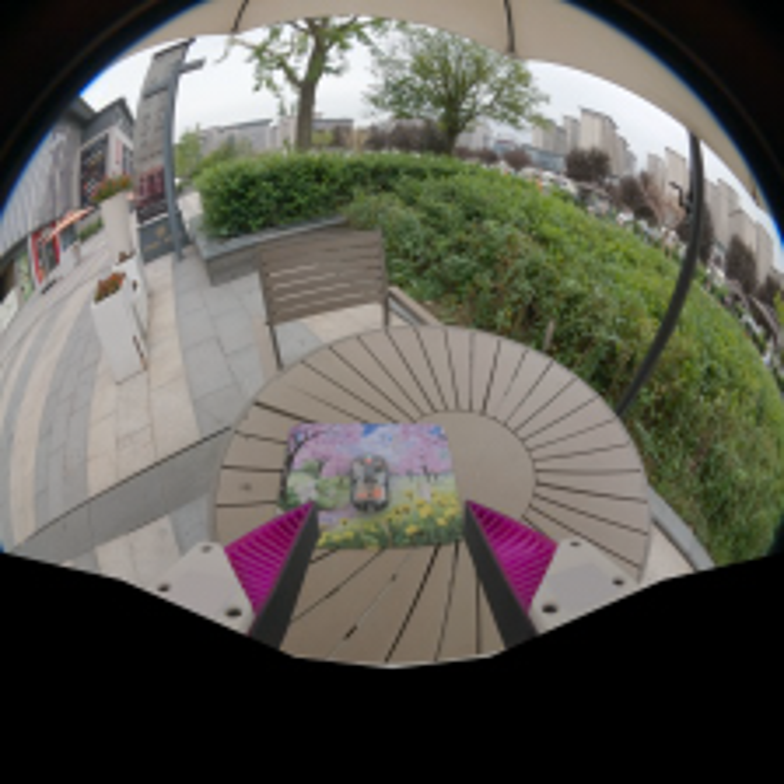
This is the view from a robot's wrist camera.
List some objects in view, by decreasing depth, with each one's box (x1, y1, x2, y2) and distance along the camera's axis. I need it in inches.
- green hedge: [196, 154, 466, 238]; 100.5 in
- brown slatted chair: [259, 228, 388, 371]; 42.8 in
- floral mouse pad: [280, 424, 462, 550]; 16.7 in

